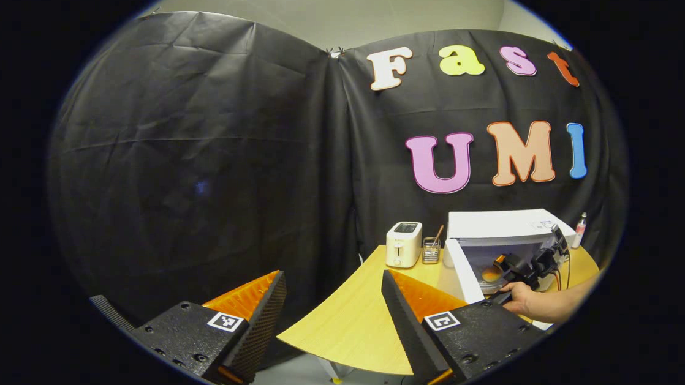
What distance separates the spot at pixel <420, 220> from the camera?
0.888 meters
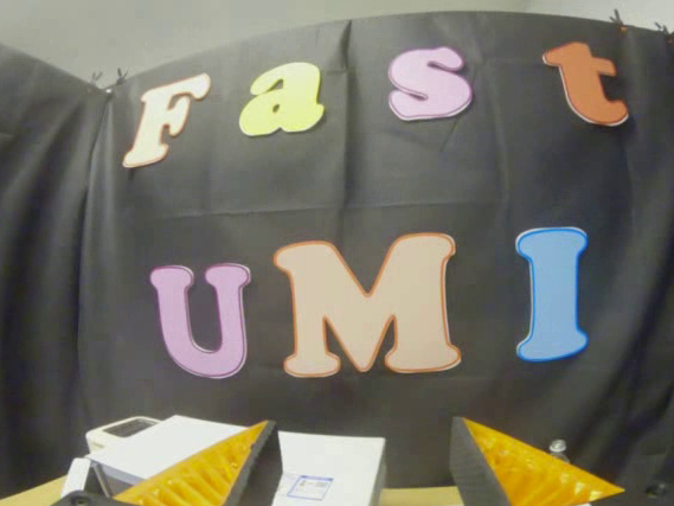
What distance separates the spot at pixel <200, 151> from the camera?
0.917 meters
